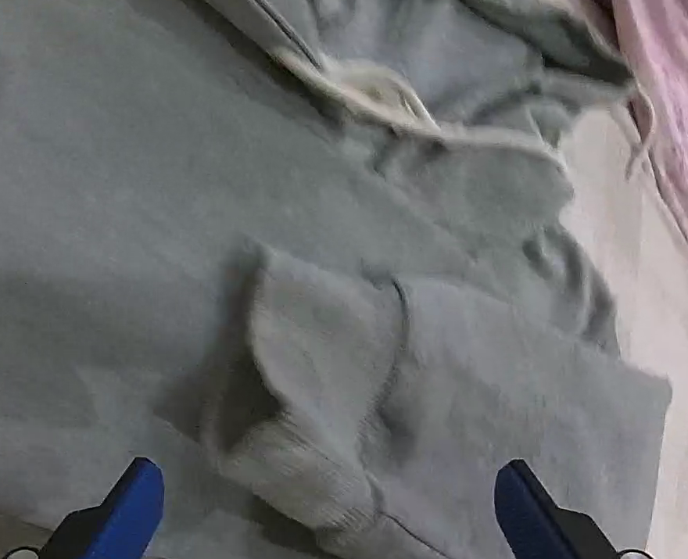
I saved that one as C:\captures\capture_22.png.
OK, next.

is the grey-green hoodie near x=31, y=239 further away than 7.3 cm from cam Yes
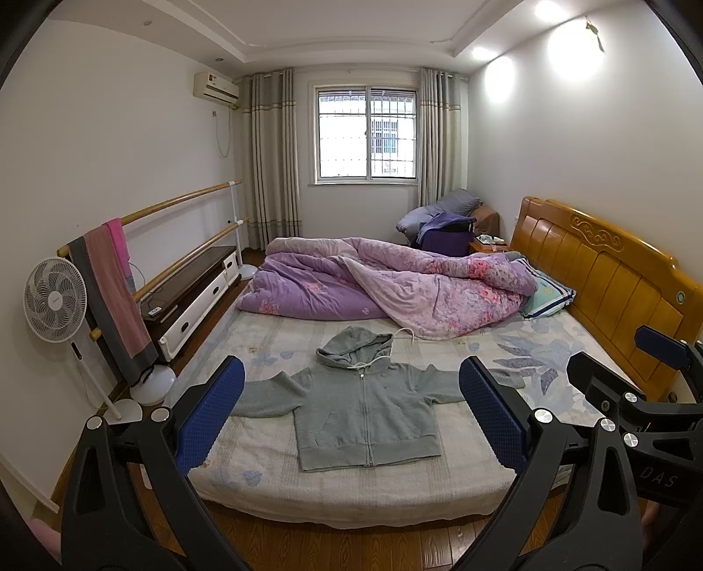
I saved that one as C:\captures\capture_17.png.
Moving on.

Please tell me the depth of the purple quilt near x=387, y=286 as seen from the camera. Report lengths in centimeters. 135.3 cm
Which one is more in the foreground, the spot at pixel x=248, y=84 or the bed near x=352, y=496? The bed near x=352, y=496
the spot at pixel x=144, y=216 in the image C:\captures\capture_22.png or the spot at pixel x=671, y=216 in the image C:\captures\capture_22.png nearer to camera The spot at pixel x=144, y=216 in the image C:\captures\capture_22.png
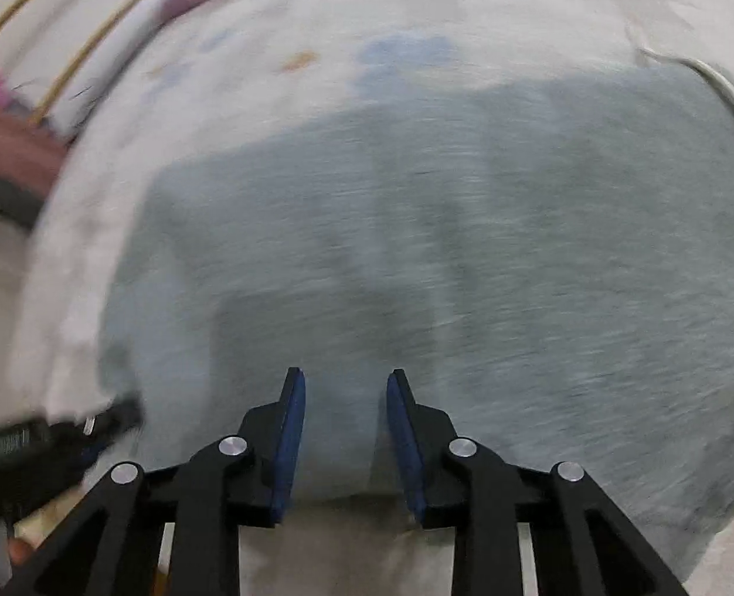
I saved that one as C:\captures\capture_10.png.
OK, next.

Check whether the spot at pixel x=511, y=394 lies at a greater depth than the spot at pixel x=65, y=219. No
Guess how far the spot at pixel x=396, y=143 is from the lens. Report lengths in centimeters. 19.9 cm
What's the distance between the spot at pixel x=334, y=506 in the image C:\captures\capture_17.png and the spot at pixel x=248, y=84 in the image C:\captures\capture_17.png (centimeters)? 423.3 cm
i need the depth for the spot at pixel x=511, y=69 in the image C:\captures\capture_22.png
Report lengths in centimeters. 28.4 cm
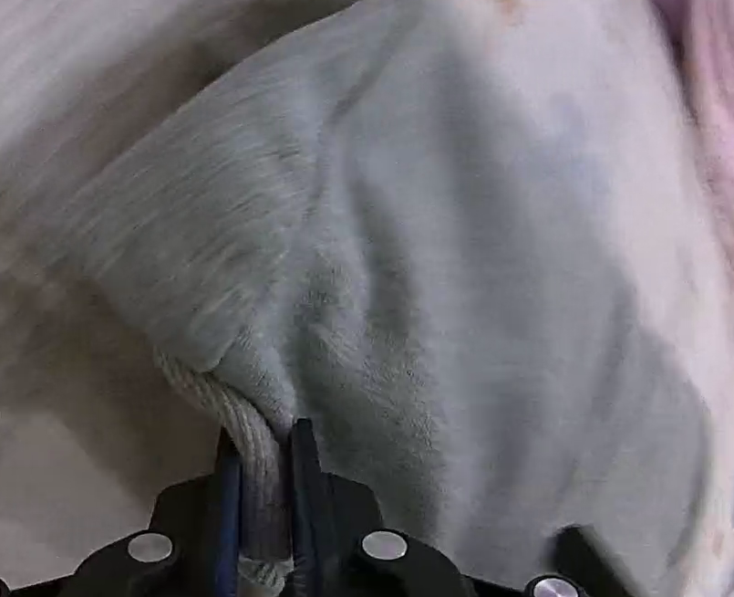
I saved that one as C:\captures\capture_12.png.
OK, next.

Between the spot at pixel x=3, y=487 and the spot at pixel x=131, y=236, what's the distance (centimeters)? 7.4 cm
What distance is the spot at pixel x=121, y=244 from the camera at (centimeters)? 12.4 cm
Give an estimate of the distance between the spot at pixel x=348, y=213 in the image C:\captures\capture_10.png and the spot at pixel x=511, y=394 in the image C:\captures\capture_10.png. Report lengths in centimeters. 12.1 cm
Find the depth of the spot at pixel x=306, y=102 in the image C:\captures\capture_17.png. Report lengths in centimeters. 298.6 cm
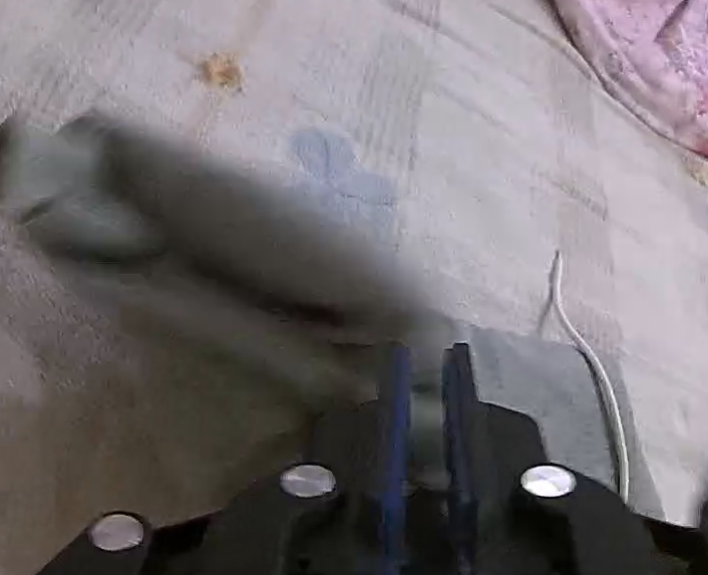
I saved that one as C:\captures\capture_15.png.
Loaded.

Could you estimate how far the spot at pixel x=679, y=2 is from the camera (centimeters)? 71.1 cm
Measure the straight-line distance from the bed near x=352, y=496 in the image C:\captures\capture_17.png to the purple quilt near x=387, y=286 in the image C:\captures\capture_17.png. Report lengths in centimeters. 99.0 cm
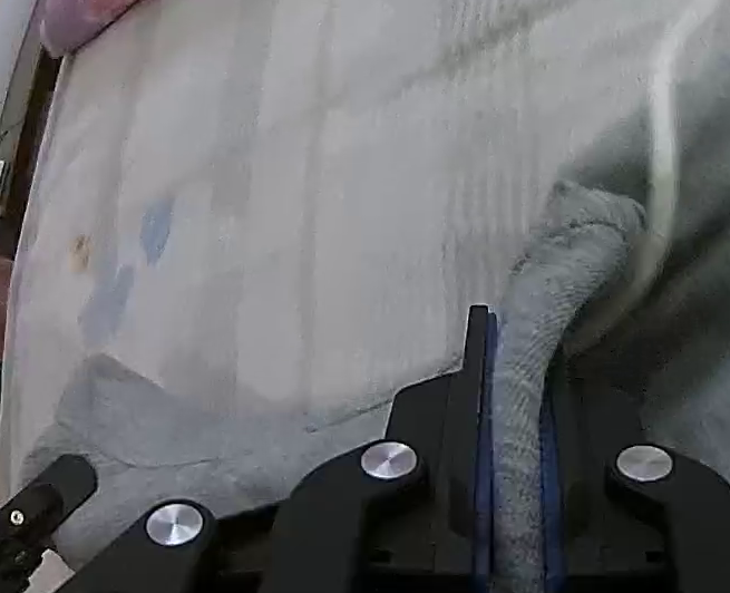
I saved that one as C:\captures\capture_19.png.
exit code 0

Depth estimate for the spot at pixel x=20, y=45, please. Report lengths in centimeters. 173.7 cm
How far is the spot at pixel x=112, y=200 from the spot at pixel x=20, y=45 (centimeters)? 148.8 cm
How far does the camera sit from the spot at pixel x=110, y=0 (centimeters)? 68.7 cm
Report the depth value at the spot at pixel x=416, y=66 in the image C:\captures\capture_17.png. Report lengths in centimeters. 259.8 cm
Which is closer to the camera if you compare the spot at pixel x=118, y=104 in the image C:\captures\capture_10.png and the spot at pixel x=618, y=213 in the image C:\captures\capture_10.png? The spot at pixel x=618, y=213 in the image C:\captures\capture_10.png
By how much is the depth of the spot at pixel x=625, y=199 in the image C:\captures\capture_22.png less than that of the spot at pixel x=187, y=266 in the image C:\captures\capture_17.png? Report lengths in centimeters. 187.7 cm
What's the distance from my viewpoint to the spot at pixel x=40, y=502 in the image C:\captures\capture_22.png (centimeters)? 13.2 cm
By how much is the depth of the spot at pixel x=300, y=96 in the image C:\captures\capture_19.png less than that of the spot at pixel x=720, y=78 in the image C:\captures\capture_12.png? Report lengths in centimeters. 22.2 cm
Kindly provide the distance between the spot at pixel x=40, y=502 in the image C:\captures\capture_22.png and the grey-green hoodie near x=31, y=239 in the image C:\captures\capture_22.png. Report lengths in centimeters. 9.5 cm
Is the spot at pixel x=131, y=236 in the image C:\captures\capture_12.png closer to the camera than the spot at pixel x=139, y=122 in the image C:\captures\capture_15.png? Yes
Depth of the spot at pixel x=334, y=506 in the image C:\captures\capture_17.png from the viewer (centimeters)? 53.9 cm
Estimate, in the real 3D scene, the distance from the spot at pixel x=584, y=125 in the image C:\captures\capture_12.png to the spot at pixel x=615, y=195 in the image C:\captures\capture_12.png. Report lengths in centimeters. 5.9 cm
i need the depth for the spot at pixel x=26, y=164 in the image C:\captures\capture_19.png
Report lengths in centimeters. 144.5 cm
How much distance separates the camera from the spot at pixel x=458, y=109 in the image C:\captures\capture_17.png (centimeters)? 280.0 cm
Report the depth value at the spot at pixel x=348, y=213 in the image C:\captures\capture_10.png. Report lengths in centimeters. 18.9 cm
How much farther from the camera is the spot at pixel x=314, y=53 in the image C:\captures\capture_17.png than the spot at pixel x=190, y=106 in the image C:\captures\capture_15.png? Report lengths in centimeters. 189.6 cm
